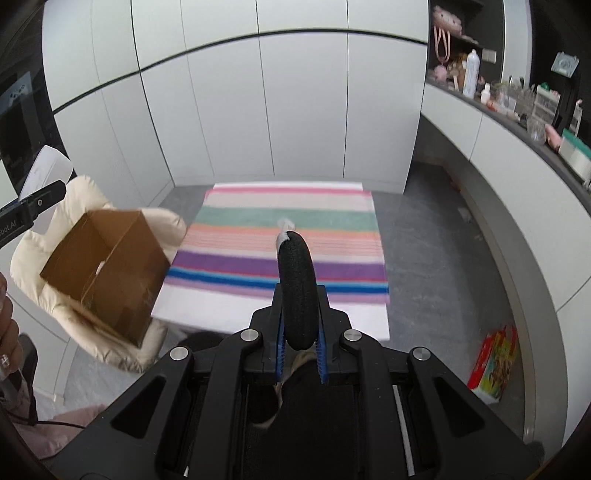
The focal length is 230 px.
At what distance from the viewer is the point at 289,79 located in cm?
103.6

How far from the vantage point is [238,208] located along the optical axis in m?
0.696

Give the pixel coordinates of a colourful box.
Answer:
[495,366]

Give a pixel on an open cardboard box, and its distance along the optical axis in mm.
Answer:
[107,277], 339 mm

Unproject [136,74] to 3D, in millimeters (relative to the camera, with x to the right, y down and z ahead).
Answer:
(-1091, -1079, 951)

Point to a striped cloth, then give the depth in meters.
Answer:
(345, 246), 0.568 meters

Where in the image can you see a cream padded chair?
(37, 255)

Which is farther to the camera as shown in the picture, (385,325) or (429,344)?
(429,344)

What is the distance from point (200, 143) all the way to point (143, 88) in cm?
64.4

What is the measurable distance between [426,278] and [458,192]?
38.97 inches

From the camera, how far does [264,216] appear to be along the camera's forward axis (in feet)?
2.172

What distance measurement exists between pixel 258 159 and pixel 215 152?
0.318 m

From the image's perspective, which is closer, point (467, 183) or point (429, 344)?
point (429, 344)

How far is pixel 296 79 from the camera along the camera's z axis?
1032 millimetres

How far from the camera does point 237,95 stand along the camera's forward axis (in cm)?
112.4

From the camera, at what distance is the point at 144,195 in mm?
1343

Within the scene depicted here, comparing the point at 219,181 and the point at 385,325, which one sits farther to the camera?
the point at 219,181

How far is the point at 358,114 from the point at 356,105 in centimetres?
6.0

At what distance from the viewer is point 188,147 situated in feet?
4.654

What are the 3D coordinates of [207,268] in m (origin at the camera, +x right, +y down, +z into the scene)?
(-0.226, 0.089, 0.535)

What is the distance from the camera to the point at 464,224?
122.4 centimetres

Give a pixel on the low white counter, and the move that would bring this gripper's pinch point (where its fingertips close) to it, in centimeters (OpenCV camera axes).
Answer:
(221, 309), offset (-16.7, 13.0, 33.1)
